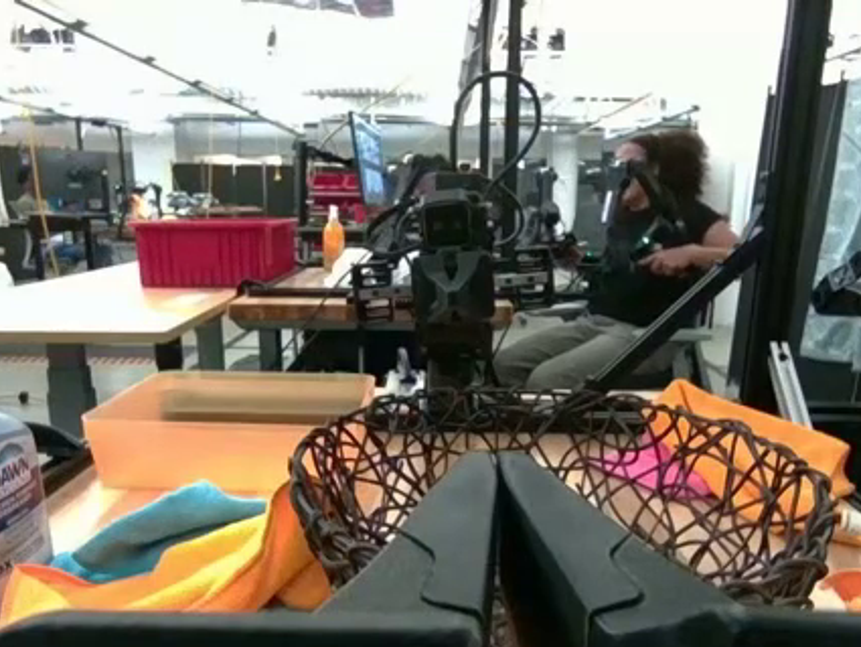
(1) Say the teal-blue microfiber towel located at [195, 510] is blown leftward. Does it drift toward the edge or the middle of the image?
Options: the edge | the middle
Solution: the edge
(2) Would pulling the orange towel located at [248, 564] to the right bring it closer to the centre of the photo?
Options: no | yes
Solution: yes
